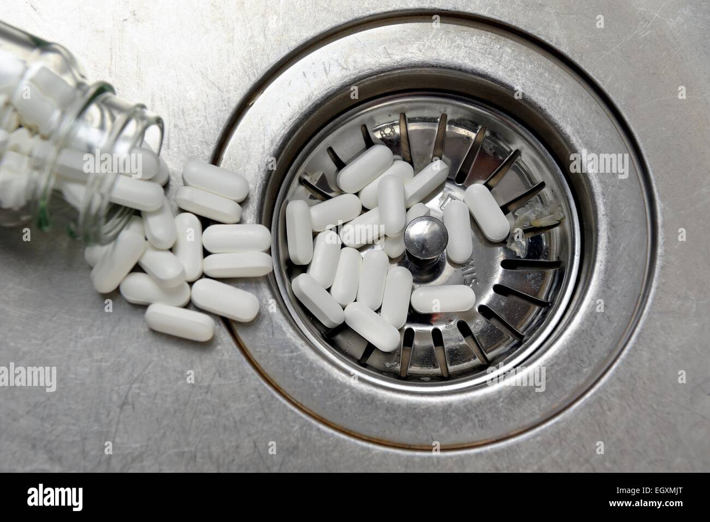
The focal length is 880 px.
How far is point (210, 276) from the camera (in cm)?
22.0
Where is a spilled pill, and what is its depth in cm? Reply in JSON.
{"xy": [225, 300], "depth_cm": 21.4}
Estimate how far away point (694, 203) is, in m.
0.225
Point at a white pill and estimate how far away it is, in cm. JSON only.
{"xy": [152, 291], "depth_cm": 21.5}
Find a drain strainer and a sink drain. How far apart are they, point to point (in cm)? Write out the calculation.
Drain strainer: at (491, 269), depth ≈ 23.9 cm
Sink drain: at (512, 281), depth ≈ 23.7 cm
Offset in the image plane ≈ 0.6 cm
Depth offset = 23.9 - 23.7 = 0.2 cm
Straight-line distance = √(offset in the image plane² + depth offset²) = √(0.6² + 0.2²) = 0.6 cm
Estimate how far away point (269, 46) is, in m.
0.228
